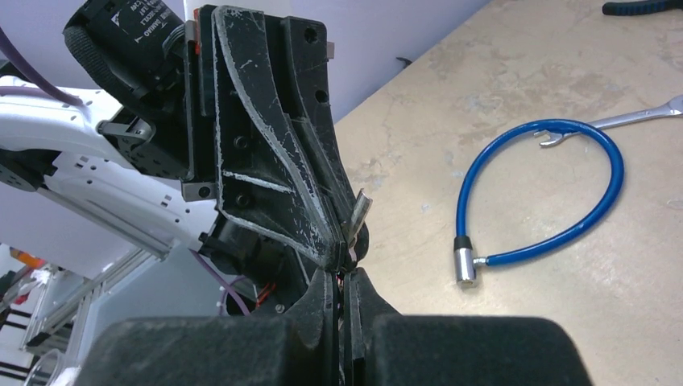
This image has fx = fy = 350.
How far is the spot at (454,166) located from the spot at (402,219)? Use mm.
113 mm
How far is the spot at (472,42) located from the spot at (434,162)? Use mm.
302 mm
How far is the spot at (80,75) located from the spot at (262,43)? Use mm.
624 mm
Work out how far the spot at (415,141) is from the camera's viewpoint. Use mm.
601 mm
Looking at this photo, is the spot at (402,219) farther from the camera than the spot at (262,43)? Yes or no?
yes
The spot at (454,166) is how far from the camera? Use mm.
526 mm
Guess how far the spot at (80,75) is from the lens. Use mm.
595 mm
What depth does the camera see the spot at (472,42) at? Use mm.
681 mm
